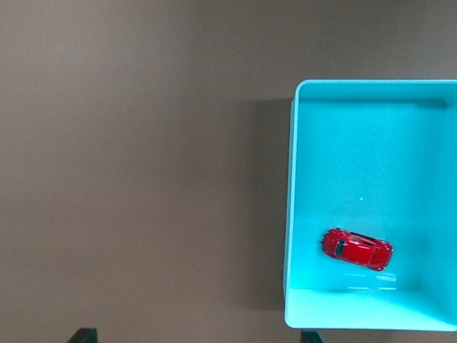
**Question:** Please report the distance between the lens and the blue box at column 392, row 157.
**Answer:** 51.0 centimetres

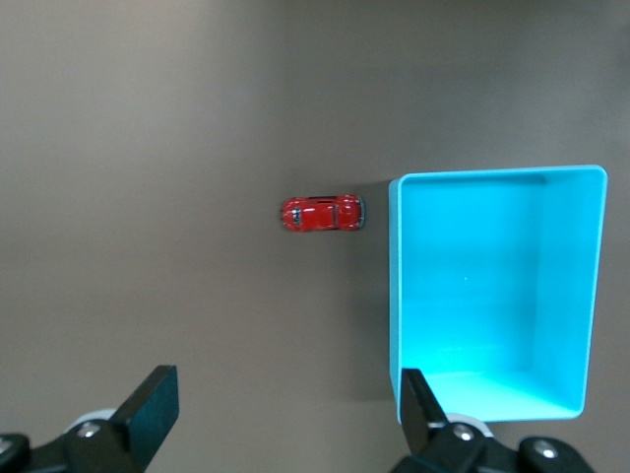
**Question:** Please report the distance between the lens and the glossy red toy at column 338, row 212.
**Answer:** 49.8 centimetres

